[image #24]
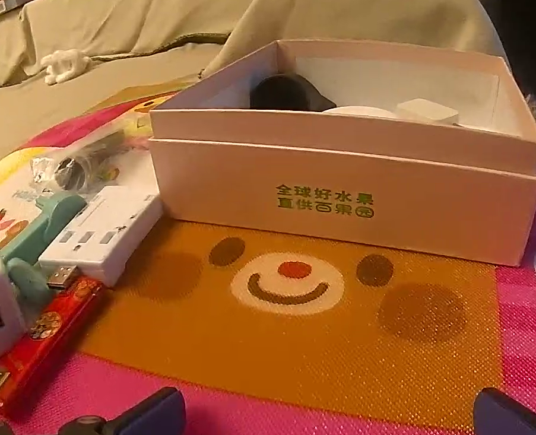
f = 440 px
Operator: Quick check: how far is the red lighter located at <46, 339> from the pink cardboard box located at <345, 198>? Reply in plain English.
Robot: Straight-line distance, the red lighter located at <46, 339> to the pink cardboard box located at <345, 198>: 0.152 m.
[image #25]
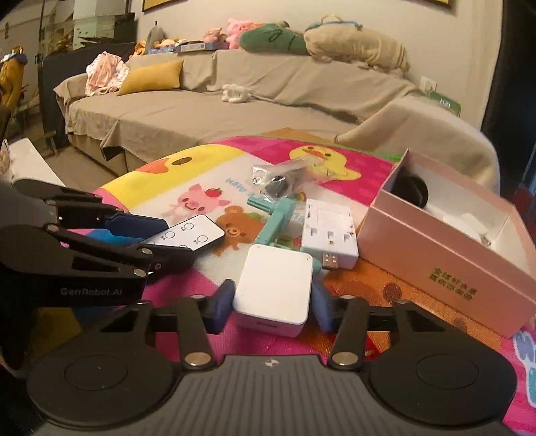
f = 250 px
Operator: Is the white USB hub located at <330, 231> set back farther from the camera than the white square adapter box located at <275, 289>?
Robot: yes
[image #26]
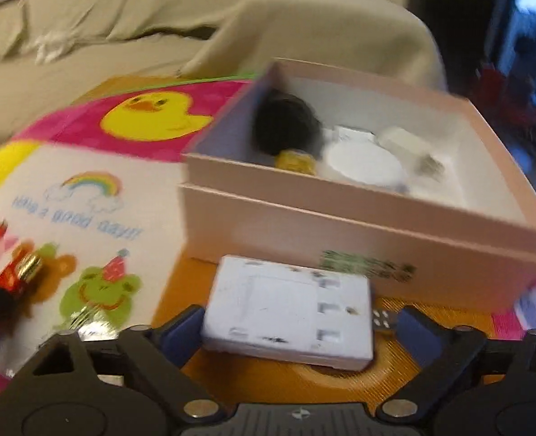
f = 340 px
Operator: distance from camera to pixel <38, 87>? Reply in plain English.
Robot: From where the picture was taken, pixel <38, 87> is about 0.632 m away.
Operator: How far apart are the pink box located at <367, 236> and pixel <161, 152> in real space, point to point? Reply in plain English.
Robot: The Euclidean distance from the pink box located at <367, 236> to pixel <161, 152> measures 0.198 m.
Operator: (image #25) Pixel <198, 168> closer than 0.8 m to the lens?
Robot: yes
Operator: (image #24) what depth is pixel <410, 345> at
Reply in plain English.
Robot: The camera depth at pixel <410, 345> is 0.163 m.
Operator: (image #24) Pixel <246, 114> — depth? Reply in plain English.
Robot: From the lens, pixel <246, 114> is about 0.210 m away.
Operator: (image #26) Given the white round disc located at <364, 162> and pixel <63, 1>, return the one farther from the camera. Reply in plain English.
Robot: Seen from the camera, of the white round disc located at <364, 162> and pixel <63, 1> the further one is pixel <63, 1>.
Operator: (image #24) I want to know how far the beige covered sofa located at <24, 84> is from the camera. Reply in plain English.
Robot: The z-distance from the camera to the beige covered sofa located at <24, 84> is 1.180 m.
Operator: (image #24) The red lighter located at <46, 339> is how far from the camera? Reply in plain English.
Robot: The red lighter located at <46, 339> has a depth from the camera of 0.171 m.
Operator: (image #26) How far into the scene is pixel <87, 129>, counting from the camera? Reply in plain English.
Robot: The camera is separated from pixel <87, 129> by 0.303 m.
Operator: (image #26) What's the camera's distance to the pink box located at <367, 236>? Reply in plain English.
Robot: The estimated depth of the pink box located at <367, 236> from the camera is 0.150 m.
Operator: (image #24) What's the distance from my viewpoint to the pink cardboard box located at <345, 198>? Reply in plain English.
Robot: From where the picture was taken, the pink cardboard box located at <345, 198> is about 0.210 m away.
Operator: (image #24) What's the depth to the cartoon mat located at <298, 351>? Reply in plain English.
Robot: The camera sees the cartoon mat located at <298, 351> at a depth of 0.168 m.
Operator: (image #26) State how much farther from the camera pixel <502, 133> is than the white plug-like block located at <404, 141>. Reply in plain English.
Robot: Relative to the white plug-like block located at <404, 141>, pixel <502, 133> is further back by 1.605 m.
